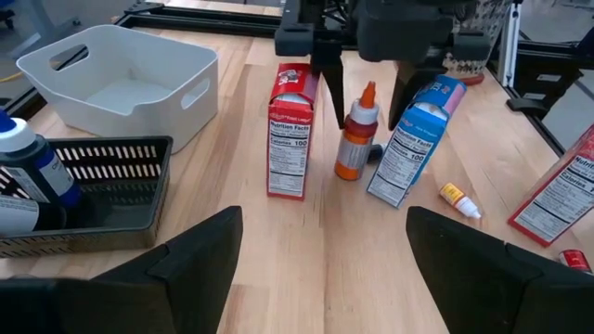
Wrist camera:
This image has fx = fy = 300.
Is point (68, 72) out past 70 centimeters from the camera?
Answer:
No
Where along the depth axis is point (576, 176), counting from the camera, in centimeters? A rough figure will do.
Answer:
About 26 centimeters.
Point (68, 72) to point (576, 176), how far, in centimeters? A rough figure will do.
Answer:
About 58 centimeters, straight-line.
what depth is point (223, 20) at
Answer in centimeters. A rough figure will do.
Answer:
It's roughly 62 centimeters from the lens.
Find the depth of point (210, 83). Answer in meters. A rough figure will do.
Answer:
Depth: 0.38 meters.
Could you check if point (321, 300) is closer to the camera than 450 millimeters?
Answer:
Yes
